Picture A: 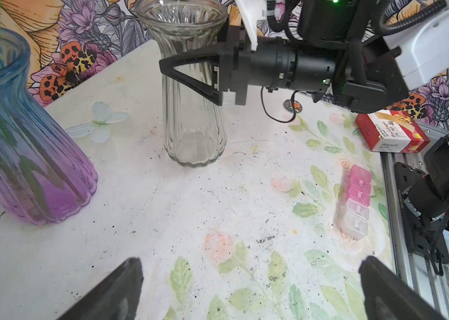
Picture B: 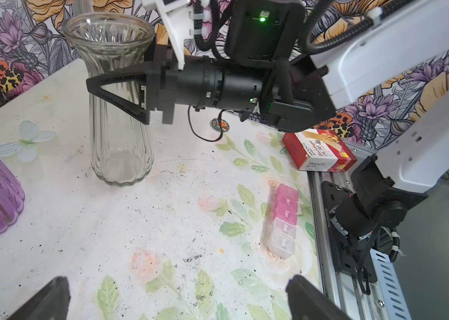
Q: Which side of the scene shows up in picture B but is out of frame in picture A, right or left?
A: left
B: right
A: B: right
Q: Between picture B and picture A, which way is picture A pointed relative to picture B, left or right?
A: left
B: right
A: A: left
